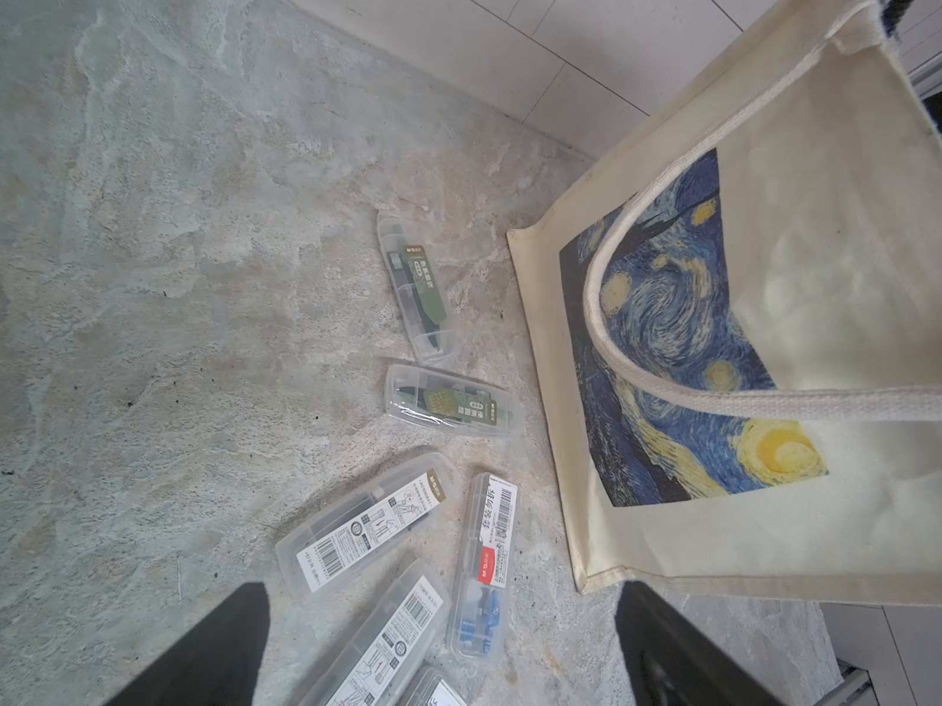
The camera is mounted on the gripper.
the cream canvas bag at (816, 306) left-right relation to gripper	right
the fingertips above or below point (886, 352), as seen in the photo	below
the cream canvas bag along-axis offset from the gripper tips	12.1 cm
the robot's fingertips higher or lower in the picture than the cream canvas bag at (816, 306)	lower
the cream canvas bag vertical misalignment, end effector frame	up: 2.7 cm
